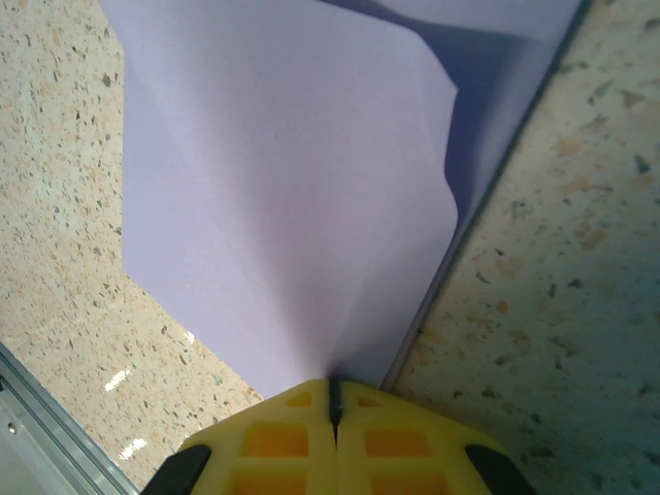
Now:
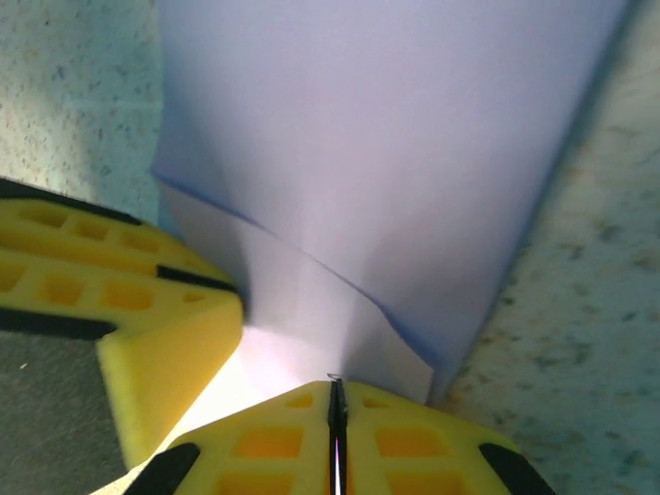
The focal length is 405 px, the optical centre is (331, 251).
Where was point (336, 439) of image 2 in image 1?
on the gripper
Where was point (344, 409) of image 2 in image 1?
on the gripper
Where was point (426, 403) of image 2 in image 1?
on the gripper
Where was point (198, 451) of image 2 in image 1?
on the gripper
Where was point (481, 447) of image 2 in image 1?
on the gripper
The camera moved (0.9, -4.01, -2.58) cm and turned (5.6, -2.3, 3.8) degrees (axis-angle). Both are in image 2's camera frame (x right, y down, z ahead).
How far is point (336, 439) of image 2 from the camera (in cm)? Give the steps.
Same point in image 1: it moves with the camera, so can't triangulate
Depth ~ 7.8 cm
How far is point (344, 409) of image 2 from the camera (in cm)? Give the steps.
Same point in image 1: it moves with the camera, so can't triangulate
Depth ~ 7.4 cm
